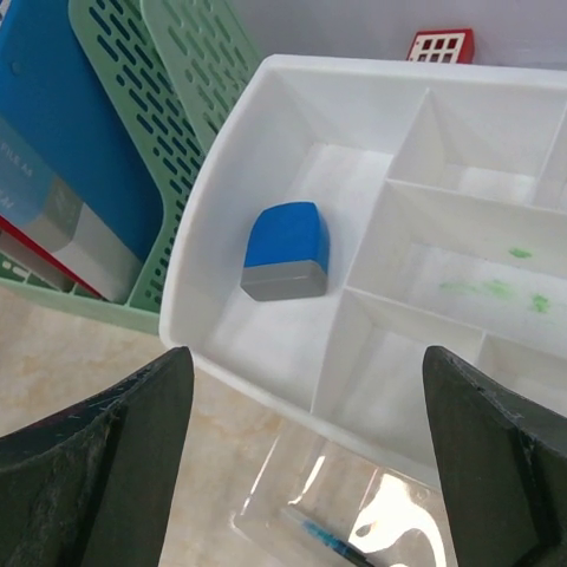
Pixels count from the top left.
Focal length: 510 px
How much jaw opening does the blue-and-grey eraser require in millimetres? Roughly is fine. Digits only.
45
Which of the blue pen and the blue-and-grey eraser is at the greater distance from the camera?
blue pen
